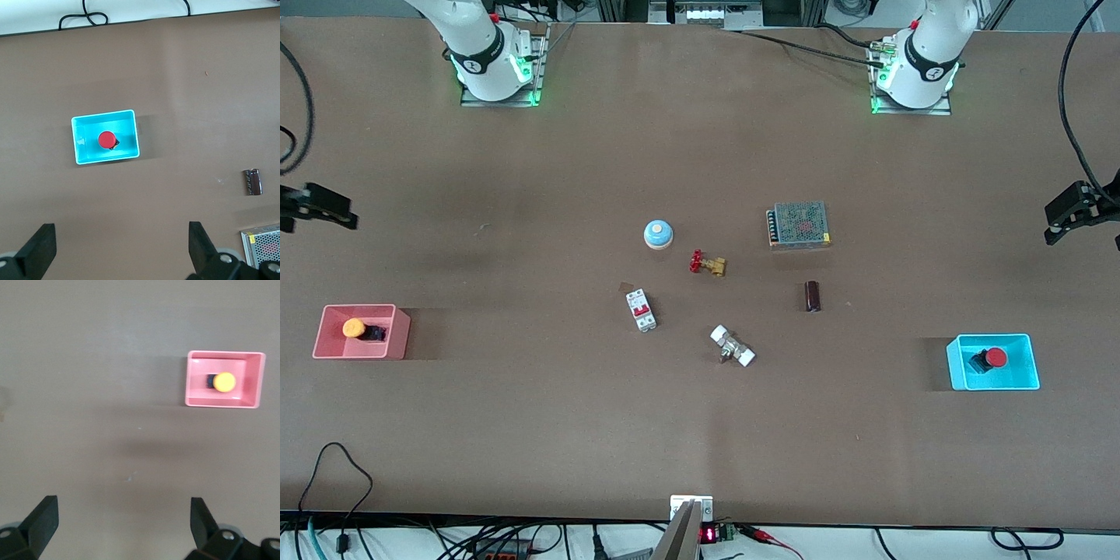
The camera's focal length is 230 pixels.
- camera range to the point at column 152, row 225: 563 millimetres
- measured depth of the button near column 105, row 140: 500 millimetres
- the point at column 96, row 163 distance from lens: 575 millimetres
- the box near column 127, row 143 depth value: 578 millimetres
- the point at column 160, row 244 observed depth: 560 millimetres
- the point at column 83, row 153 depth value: 551 millimetres
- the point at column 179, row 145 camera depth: 574 millimetres
